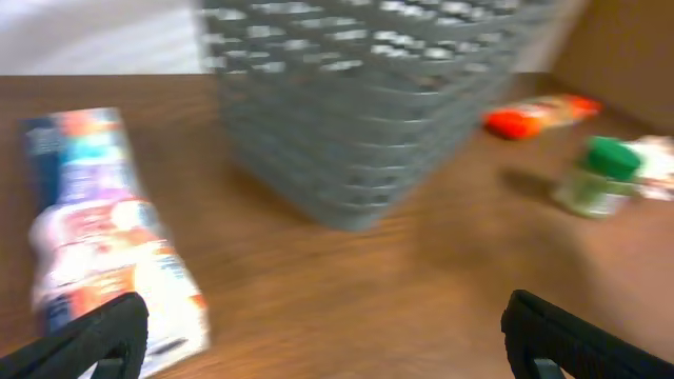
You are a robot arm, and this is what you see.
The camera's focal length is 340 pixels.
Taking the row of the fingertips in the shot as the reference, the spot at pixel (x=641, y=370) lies below it.
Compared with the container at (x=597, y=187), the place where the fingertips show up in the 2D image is lower.
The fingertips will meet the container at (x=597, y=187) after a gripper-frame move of 0.312 m to the right, 0.104 m down and 0.296 m forward.
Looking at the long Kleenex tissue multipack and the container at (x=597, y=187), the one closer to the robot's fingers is the long Kleenex tissue multipack.
